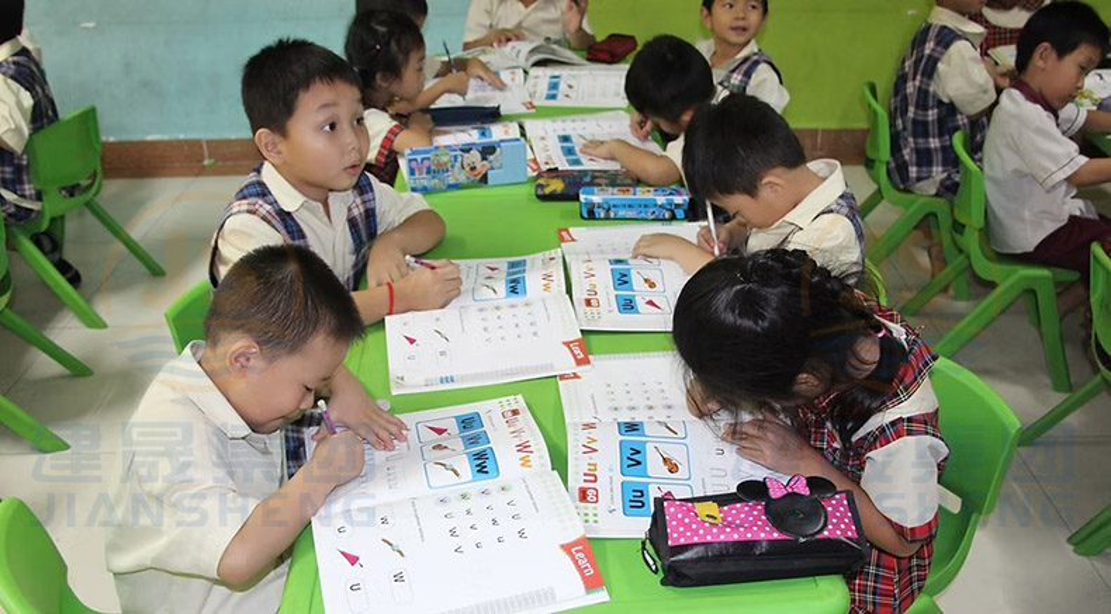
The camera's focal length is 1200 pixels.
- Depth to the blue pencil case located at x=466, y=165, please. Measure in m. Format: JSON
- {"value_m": 1.877}
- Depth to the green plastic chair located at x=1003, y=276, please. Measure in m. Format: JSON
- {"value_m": 2.204}
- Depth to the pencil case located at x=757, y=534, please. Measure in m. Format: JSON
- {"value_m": 1.151}
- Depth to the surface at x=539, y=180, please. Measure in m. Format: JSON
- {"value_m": 1.857}
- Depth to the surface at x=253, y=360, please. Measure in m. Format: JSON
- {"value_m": 1.271}
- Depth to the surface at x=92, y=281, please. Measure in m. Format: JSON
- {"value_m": 2.773}
